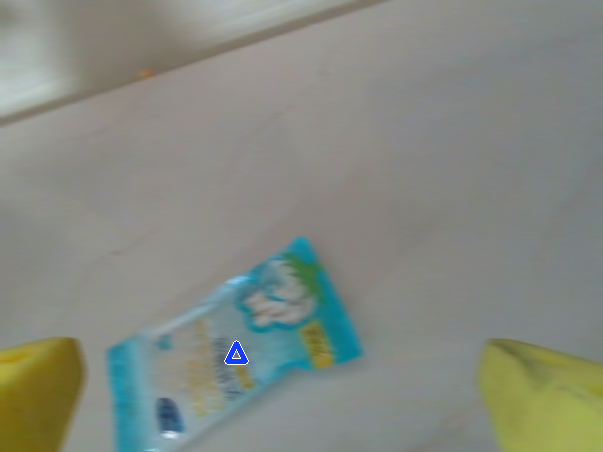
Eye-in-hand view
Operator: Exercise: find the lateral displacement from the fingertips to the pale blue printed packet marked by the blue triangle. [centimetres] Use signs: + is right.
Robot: -2.6
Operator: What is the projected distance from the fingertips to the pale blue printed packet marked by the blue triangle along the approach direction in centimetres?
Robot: 11.4
